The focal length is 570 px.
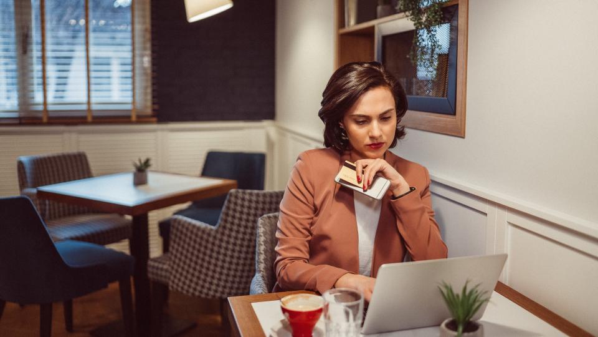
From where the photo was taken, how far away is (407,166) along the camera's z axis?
1875 mm

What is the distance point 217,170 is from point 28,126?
1.57m

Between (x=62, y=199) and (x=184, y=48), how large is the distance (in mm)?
2014

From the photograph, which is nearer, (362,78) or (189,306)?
(362,78)

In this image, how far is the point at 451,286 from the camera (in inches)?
49.7

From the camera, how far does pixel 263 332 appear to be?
51.8 inches

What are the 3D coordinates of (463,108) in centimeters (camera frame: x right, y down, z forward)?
(58, -21, 203)

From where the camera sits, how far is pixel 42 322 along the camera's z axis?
2.82 meters

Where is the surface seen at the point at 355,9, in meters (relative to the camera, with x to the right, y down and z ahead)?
(0.30, -0.86, 3.08)

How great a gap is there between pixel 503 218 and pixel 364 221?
0.45 meters

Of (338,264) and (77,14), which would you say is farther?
(77,14)

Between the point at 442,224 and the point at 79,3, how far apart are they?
3.54 meters

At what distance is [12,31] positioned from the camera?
438 cm

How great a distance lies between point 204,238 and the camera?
2.71 meters

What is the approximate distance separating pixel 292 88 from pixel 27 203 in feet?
7.89

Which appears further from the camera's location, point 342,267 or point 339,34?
point 339,34

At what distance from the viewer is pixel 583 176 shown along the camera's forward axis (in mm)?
1474

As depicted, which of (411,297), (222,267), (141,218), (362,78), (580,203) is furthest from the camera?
(141,218)

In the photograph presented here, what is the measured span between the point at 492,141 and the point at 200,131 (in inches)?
135

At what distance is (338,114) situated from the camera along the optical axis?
1.80 meters

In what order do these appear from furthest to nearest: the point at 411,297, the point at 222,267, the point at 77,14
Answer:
the point at 77,14 → the point at 222,267 → the point at 411,297

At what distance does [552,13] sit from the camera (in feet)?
5.11

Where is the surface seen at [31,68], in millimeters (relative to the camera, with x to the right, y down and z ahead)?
(-2092, -777, 4465)
